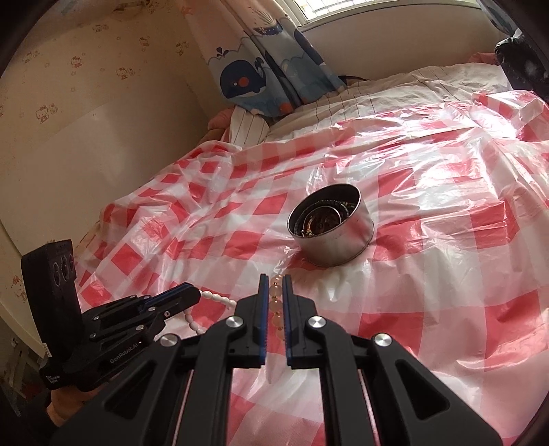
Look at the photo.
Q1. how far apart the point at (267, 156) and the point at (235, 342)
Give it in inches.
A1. The straight-line distance between the point at (267, 156) and the point at (235, 342) is 23.1 inches.

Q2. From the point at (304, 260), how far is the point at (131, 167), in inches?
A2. The segment joining the point at (304, 260) and the point at (131, 167) has a length of 38.3 inches.

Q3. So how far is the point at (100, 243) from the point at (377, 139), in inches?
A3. Measured in 3D, the distance from the point at (100, 243) to the point at (377, 139) is 29.9 inches.

